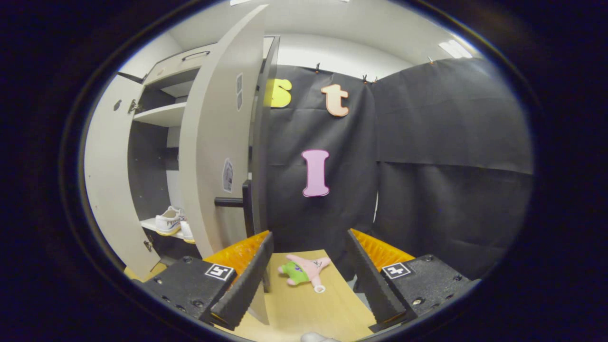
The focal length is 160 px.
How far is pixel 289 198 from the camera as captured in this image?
908mm

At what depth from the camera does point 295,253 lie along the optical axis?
869 millimetres

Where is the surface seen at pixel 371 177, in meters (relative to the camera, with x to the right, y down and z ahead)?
(0.451, 0.024, 0.966)

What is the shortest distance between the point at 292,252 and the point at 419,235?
2.809 feet

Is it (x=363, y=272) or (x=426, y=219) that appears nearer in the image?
(x=363, y=272)

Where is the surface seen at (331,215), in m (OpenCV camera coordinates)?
(0.178, 0.308, 0.965)

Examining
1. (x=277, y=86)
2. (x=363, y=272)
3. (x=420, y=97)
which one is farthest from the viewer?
(x=277, y=86)

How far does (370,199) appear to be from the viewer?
986mm

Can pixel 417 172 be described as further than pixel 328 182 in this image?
No

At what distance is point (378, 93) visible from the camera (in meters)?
0.85

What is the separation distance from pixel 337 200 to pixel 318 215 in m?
0.17

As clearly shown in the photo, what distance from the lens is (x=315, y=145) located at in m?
0.90

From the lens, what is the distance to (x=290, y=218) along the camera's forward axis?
92.0 cm

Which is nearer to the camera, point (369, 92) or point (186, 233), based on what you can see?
point (186, 233)

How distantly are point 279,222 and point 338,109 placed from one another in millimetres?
908

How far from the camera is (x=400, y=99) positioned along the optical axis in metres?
0.70

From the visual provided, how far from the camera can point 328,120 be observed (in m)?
0.90

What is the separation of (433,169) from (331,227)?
2.526 ft

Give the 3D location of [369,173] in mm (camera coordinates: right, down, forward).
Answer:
(438, -9, 963)

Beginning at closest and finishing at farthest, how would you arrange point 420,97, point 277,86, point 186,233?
point 186,233, point 420,97, point 277,86

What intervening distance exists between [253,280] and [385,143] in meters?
1.02

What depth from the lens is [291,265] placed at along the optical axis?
23.86 inches

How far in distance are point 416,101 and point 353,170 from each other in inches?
25.92
